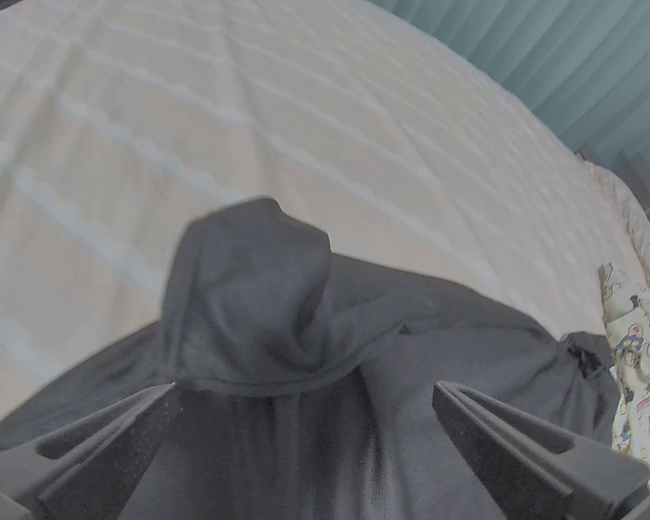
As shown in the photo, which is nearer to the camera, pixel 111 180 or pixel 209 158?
pixel 111 180

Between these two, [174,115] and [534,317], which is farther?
[534,317]

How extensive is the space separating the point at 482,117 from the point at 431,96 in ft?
0.492

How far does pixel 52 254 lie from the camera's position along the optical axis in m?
0.117

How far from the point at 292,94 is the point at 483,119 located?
0.425 meters

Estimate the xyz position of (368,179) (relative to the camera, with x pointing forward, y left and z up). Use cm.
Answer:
(24.1, -3.9, 7.1)

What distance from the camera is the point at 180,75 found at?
0.219m

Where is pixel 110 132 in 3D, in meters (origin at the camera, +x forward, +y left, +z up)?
(0.164, 0.164, 0.099)

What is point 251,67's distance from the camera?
26.4 centimetres

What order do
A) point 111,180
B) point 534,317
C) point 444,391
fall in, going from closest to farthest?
point 444,391 < point 111,180 < point 534,317

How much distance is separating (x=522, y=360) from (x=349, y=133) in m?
0.272

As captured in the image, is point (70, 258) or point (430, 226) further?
point (430, 226)

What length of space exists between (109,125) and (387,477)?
1.020 ft

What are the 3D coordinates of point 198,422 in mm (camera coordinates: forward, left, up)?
(112, 58, -78)

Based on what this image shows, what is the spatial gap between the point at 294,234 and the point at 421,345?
11.5 cm

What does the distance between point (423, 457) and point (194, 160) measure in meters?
0.253

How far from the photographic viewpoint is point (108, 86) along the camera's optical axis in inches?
7.15

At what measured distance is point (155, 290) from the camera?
135mm

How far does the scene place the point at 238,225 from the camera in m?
0.143

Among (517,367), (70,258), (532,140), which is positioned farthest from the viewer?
(532,140)

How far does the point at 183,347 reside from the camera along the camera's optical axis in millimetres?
116

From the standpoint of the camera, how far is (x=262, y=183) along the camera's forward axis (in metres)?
0.194

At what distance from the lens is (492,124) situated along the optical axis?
1.582 ft
